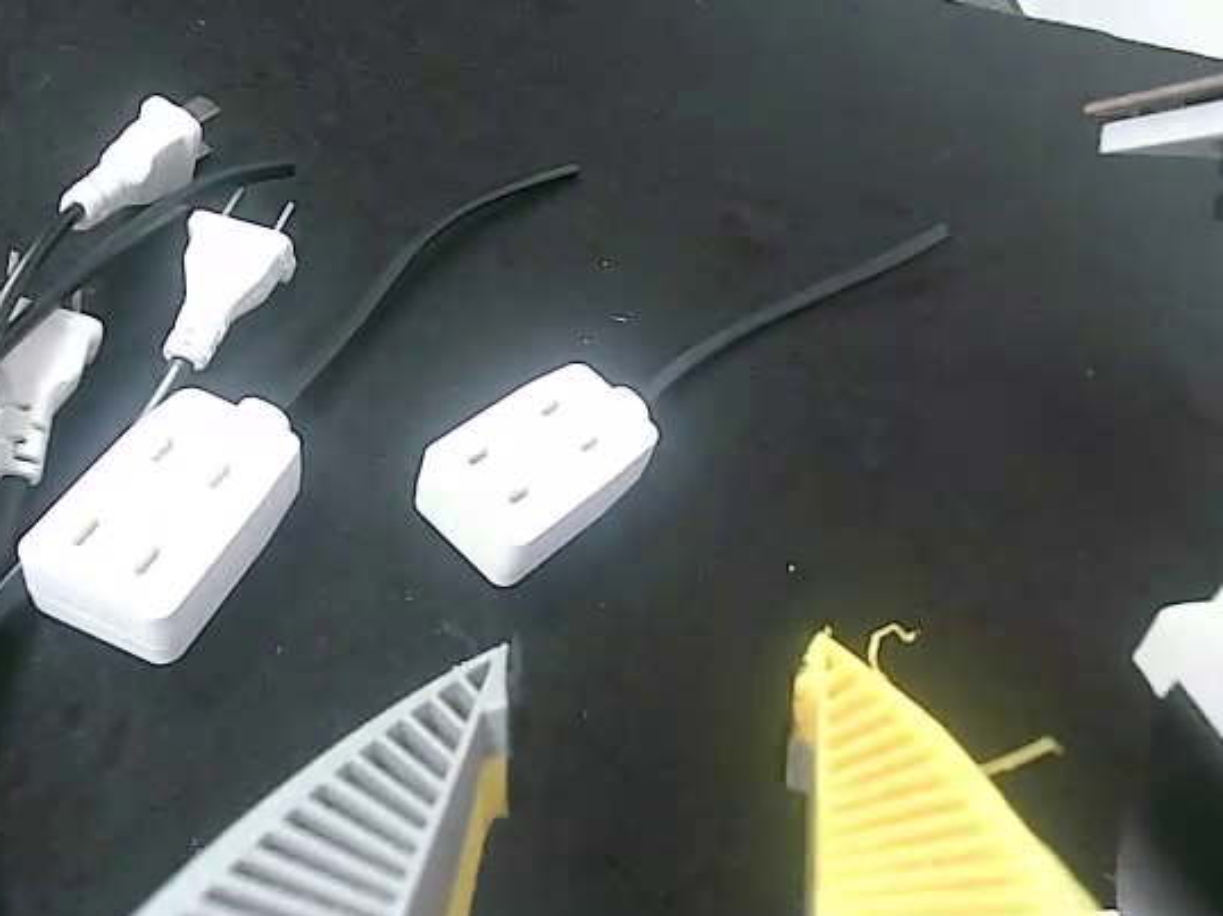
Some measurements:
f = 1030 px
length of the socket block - 55 mm.
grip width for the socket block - 33 mm.
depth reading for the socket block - 186 mm.
